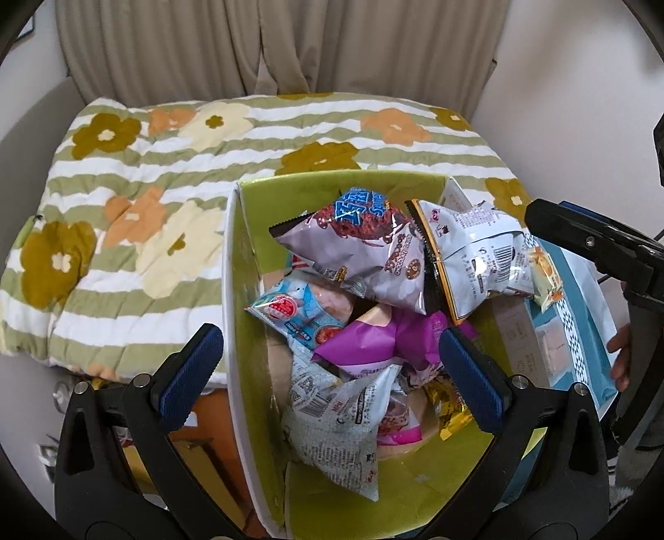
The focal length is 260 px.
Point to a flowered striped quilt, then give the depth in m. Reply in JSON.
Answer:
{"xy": [166, 166], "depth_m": 0.649}

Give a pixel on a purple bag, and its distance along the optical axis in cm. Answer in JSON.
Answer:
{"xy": [382, 341], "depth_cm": 18.7}

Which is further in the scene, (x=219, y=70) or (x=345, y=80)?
(x=345, y=80)

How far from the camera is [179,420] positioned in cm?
6.1

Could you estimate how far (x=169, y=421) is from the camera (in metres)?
0.055

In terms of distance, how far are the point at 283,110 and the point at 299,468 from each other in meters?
1.036

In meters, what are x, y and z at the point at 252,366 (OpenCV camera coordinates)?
(-0.063, 0.086, 0.180)

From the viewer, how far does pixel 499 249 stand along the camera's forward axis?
16.9 cm

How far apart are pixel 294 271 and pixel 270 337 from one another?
88 millimetres

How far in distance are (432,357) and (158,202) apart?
2.379 ft

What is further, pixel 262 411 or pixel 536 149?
pixel 536 149

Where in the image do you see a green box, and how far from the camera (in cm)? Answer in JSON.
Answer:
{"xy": [328, 187], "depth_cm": 25.7}

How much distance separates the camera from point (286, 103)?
2.894 feet

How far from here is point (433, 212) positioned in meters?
0.197

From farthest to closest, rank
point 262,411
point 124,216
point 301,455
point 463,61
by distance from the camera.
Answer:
point 463,61 → point 124,216 → point 262,411 → point 301,455

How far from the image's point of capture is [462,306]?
163mm

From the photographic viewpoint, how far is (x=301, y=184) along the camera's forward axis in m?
0.245

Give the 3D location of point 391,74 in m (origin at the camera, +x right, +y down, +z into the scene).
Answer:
(0.296, -0.928, 1.045)

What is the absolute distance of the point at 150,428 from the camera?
0.043 m

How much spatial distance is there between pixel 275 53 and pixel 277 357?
1134mm

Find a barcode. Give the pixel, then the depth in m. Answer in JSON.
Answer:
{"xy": [501, 262], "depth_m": 0.168}
